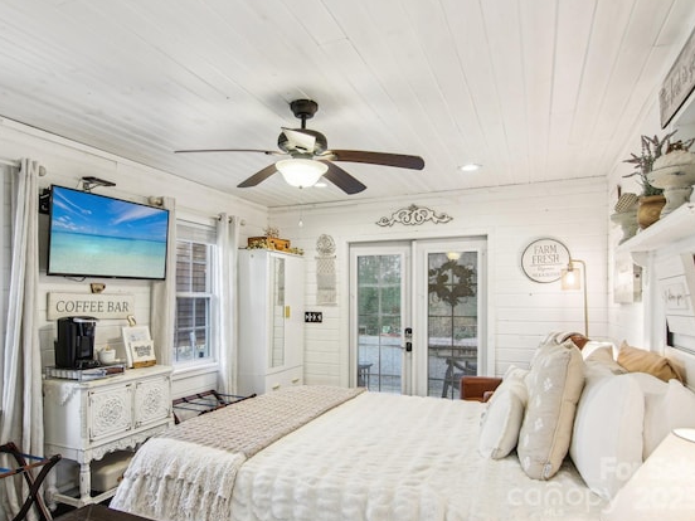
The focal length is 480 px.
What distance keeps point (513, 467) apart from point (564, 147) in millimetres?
2505

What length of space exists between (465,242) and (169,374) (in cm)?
313

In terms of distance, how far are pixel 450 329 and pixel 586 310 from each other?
1.30 m

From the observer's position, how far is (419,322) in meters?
5.09

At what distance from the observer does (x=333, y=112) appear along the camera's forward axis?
2.82 m

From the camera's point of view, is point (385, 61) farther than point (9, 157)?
No

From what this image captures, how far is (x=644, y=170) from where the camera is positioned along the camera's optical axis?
203 centimetres

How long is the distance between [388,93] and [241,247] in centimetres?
300

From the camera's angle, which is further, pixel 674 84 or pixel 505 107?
pixel 505 107

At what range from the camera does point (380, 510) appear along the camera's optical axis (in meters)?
1.76

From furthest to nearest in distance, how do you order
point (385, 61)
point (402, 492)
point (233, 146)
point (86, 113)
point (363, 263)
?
point (363, 263)
point (233, 146)
point (86, 113)
point (385, 61)
point (402, 492)

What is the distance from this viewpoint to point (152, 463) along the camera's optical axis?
2.20m

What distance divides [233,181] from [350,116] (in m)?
1.86

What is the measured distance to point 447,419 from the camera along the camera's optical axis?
275 centimetres

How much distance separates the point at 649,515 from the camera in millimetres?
1092

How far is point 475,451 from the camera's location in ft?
7.19

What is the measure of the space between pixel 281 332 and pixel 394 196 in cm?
189

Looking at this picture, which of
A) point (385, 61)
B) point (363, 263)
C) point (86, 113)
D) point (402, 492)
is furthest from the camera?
point (363, 263)

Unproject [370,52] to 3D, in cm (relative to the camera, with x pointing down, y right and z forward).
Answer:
(-93, 10, 214)

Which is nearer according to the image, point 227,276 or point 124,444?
point 124,444

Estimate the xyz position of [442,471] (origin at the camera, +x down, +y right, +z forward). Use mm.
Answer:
(861, 387, 1959)

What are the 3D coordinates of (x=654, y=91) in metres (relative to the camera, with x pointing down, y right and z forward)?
(-0.89, 1.60, 2.57)

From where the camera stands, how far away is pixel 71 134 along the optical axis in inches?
123
